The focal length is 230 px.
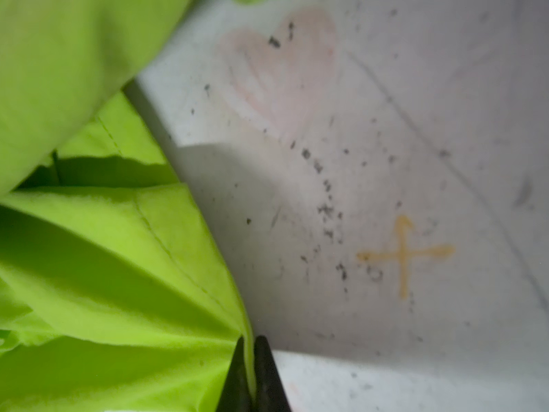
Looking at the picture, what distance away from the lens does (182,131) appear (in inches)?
3.22

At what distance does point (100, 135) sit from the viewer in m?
0.084

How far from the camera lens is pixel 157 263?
90 millimetres

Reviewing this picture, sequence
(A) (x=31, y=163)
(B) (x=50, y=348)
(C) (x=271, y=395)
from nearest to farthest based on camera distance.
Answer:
(C) (x=271, y=395) → (A) (x=31, y=163) → (B) (x=50, y=348)

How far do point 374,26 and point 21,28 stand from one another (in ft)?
0.343

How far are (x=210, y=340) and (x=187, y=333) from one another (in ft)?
0.033

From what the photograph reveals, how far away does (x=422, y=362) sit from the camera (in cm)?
8.6

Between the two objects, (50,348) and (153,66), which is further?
(50,348)

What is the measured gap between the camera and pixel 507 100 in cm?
6.4

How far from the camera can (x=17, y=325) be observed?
112 mm

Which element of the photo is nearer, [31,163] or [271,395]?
[271,395]

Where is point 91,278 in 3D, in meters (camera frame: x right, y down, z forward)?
(-0.082, 0.030, 0.094)

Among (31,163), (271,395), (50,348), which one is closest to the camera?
(271,395)

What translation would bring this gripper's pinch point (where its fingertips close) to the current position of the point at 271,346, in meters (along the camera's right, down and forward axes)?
(0.009, 0.003, 0.008)

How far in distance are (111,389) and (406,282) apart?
5.66 inches

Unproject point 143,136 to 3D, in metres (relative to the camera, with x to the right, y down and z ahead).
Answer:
(-0.049, -0.024, 0.083)

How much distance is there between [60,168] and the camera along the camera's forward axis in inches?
3.53

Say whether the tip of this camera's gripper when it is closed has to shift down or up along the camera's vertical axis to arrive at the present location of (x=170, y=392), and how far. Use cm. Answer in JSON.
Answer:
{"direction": "down", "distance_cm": 3.5}

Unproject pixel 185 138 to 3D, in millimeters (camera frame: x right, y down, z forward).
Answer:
(-33, -23, 82)

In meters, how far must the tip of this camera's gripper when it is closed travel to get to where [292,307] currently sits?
0.024

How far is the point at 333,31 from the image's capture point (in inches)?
2.65

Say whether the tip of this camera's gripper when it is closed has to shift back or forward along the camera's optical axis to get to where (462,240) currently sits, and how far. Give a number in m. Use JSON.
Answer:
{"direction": "back", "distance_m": 0.018}

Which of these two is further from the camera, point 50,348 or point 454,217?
point 50,348

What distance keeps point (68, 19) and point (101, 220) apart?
0.061 metres

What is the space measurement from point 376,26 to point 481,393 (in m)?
0.115

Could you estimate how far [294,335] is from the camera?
0.095 m

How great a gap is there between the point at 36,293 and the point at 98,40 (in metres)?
0.103
